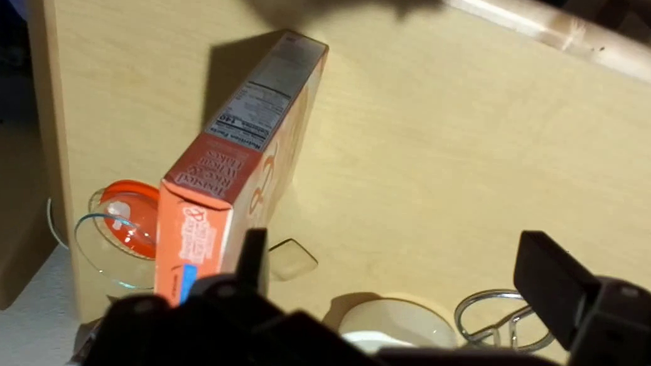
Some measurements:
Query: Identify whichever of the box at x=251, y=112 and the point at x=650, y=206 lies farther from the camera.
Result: the point at x=650, y=206
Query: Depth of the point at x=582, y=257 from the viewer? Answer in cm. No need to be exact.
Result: 58 centimeters
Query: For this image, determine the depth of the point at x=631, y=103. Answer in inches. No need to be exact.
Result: 18 inches
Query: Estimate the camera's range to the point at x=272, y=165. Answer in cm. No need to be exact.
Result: 37 centimeters
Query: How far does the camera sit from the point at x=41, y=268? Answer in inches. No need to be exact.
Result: 41 inches
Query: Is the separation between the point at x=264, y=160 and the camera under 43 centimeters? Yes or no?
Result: yes
